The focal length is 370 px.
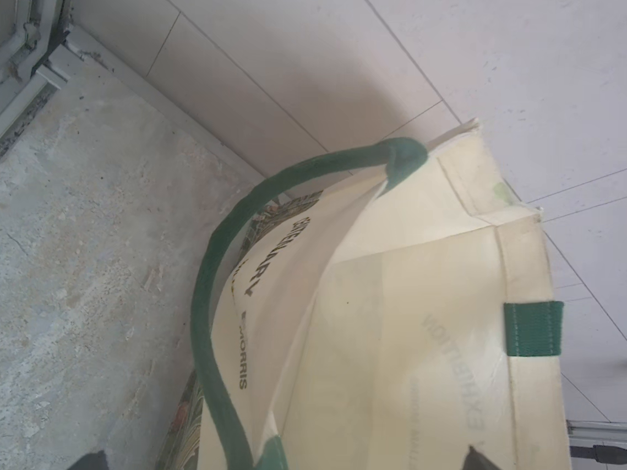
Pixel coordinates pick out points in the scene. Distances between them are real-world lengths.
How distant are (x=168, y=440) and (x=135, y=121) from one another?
26.2cm

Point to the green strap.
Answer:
(202, 323)

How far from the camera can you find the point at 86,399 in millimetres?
249

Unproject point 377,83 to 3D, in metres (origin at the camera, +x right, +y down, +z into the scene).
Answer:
(0.055, -0.124, 0.338)

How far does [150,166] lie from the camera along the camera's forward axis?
334 millimetres

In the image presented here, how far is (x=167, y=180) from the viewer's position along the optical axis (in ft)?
1.12

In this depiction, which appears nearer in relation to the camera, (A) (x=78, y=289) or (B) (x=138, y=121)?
(A) (x=78, y=289)

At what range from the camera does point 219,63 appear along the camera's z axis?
1.159ft

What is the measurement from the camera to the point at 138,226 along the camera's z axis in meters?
0.31

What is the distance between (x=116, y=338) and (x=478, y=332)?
0.936 ft

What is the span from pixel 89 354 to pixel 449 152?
283mm

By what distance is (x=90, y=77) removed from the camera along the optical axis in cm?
32.0

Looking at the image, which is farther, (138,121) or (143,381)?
(138,121)

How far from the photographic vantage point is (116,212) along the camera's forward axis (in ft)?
0.99

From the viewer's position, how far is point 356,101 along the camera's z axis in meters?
0.36

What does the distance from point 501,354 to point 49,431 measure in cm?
32.9

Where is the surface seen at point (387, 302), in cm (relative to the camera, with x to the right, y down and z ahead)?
(7.0, 6.3, 36.3)
